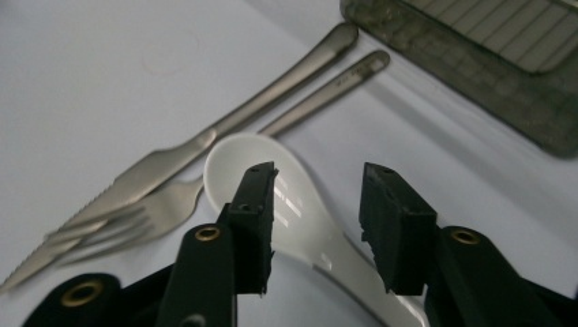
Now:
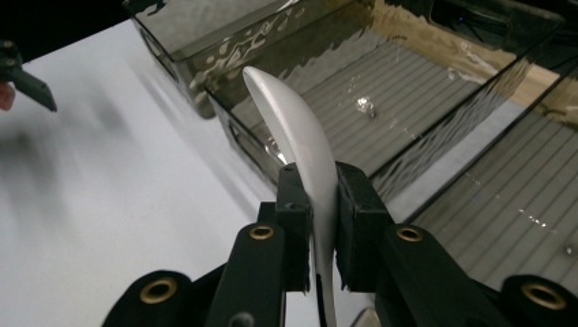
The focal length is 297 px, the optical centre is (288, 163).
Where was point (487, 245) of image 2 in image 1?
out of view
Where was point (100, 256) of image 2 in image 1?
[51, 28]
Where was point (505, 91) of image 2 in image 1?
out of view
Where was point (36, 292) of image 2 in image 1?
out of view
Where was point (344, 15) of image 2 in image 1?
out of view
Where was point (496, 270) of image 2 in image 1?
out of view
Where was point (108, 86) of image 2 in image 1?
out of view
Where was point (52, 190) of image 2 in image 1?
out of view
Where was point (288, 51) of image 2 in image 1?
out of view
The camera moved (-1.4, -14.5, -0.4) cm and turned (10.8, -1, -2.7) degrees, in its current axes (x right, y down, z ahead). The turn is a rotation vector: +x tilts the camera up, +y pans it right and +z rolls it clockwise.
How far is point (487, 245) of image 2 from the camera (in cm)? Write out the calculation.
Match in image 1: out of view, so can't triangulate
Estimated depth ~ 21.4 cm
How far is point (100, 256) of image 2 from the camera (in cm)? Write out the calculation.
Match in image 1: (51, 28)
Lens distortion: small
Without the rotation = (51, 28) rotated by (-10.8, 1, 2.7) degrees = (79, 82)
Disparity in y = 82 - 256 = -174 px
Pixels from centre = 82 - 163 = -81 px
Depth = (focal length * move down - pixels from centre * move ahead) / disparity = (297 * (-14.5) - (-81) * (-0.4)) / (-174) = (-4306.5 - 32.4) / (-174) = -4338.9 / (-174) = 24.9 cm
